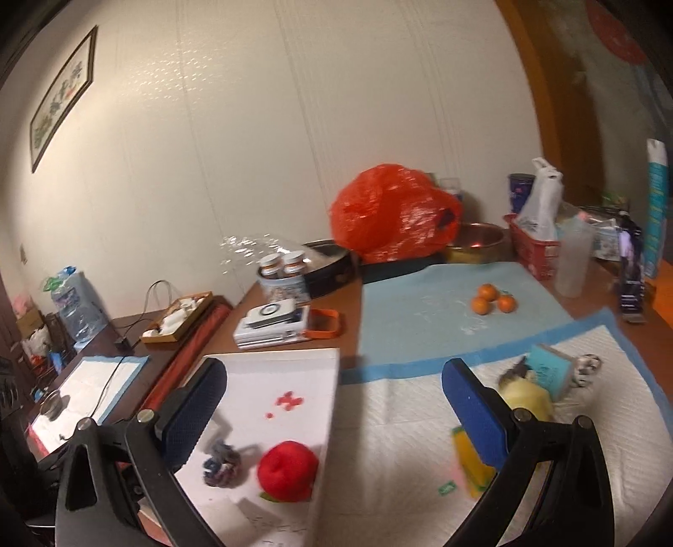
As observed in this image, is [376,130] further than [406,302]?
Yes

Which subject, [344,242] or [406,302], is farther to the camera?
[344,242]

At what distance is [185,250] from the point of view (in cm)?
88.7

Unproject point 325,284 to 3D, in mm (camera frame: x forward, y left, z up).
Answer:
(600, 22, 0)

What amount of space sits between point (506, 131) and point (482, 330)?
2.218 ft

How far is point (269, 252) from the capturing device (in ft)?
2.435

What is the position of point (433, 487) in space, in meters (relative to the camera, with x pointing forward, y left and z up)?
(0.186, -0.099, -0.202)

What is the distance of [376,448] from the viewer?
248 mm

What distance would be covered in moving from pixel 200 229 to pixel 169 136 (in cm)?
38.8

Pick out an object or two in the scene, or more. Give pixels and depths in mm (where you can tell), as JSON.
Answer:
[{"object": "apple", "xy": [288, 471], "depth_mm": 194}, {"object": "metal bowl", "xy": [475, 242]}, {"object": "red basket", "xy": [533, 248], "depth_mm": 415}]

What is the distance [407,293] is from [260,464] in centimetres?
42.0

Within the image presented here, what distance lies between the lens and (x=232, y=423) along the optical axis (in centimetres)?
31.3

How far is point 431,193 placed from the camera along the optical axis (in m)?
0.498

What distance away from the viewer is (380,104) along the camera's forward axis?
61.4cm

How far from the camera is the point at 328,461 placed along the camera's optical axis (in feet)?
0.799

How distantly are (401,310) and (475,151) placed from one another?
0.572m

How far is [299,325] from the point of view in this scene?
1.479ft

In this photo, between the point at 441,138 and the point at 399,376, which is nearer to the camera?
the point at 399,376
